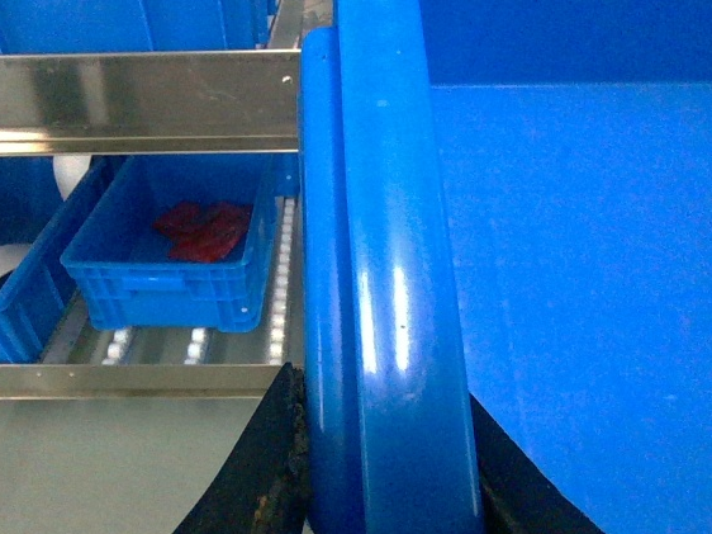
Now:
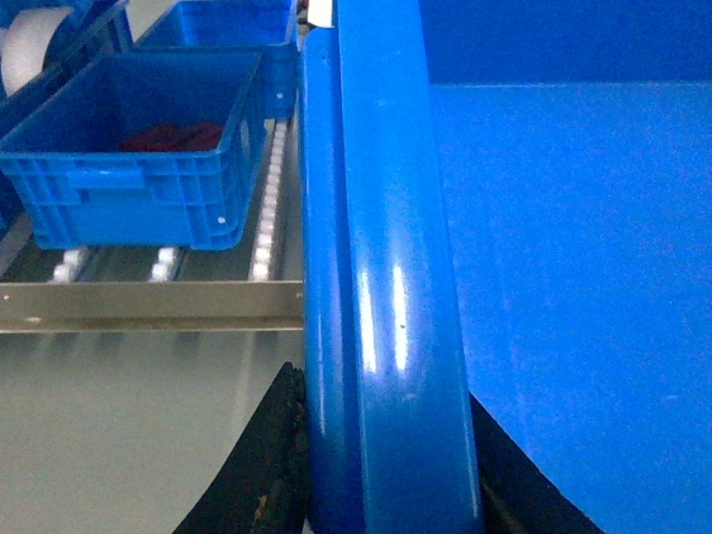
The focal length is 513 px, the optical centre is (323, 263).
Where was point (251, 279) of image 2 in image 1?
[268, 357]
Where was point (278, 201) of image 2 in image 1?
[288, 279]
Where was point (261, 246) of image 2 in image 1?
[276, 327]
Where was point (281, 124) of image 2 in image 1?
[290, 200]
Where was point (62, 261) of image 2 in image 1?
[114, 340]
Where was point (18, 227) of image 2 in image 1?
[76, 309]
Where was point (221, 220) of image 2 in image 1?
[243, 309]
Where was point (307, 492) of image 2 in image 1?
on the gripper
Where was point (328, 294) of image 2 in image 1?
on the gripper
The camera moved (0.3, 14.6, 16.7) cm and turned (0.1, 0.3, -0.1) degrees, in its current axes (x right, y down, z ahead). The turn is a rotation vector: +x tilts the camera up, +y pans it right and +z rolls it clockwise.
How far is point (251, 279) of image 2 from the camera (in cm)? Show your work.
Same point in image 1: (268, 357)
Lens distortion: small
Without the rotation = (268, 357) rotated by (-0.1, -0.3, 0.1) degrees = (265, 358)
Parallax in y = 358 - 279 = 79 px
Pixels from centre = 358 - 263 = 95 px
Depth = (focal length * move down - pixels from centre * move ahead) / parallax = (513 * 14.6 - 95 * 16.7) / 79 = (7489.8 - 1586.5) / 79 = 5903.3 / 79 = 74.7 cm
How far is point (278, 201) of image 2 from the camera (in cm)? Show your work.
Same point in image 1: (288, 279)
Lens distortion: small
Without the rotation = (288, 279) rotated by (-0.1, -0.3, 0.1) degrees = (285, 280)
Parallax in y = 280 - 201 = 79 px
Pixels from centre = 280 - 263 = 17 px
Depth = (focal length * move down - pixels from centre * move ahead) / parallax = (513 * 14.6 - 17 * 16.7) / 79 = (7489.8 - 283.9) / 79 = 7205.9 / 79 = 91.2 cm
